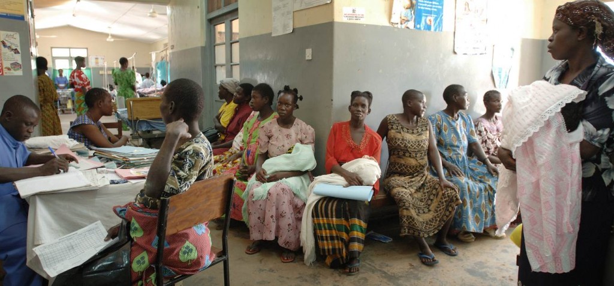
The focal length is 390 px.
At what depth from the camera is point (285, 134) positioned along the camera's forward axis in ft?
11.8

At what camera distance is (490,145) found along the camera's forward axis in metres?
4.07

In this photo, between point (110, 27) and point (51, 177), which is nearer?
point (51, 177)

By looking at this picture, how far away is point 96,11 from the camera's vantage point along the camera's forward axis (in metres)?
14.7

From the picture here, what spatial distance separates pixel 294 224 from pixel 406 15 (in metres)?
2.25

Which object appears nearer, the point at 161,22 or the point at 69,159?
the point at 69,159

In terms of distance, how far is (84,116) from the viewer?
3219mm

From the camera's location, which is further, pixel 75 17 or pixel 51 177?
pixel 75 17

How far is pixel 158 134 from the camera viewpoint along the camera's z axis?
6.85 m

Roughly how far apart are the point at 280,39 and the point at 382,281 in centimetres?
270

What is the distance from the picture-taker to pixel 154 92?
10906 mm

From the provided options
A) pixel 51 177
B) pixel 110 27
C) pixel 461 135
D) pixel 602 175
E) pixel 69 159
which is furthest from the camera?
pixel 110 27

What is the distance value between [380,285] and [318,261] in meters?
0.58

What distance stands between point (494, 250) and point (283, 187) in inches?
75.0

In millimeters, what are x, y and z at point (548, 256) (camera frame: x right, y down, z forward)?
(940, 444, 1529)

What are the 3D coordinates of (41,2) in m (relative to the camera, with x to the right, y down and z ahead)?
(-7.72, -4.08, 11.43)

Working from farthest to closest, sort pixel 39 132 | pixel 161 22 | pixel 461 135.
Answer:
1. pixel 161 22
2. pixel 39 132
3. pixel 461 135

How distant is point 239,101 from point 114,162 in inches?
87.7

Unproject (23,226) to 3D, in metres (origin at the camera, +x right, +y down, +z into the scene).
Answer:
(-1.53, 0.45, 2.12)

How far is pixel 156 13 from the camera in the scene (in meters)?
11.9

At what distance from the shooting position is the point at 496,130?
415 centimetres

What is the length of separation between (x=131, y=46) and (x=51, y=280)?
77.3ft

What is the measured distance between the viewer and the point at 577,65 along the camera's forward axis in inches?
62.8
